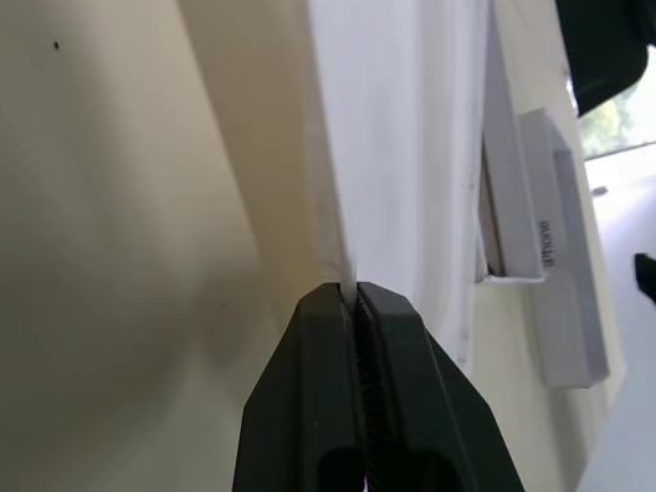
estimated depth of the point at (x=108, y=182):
9.4 cm
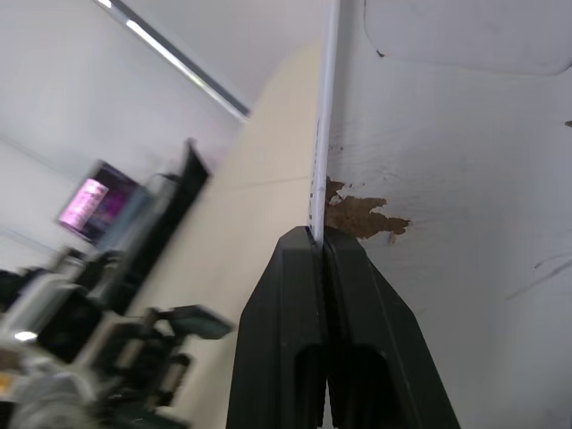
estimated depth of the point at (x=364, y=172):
11.2 cm
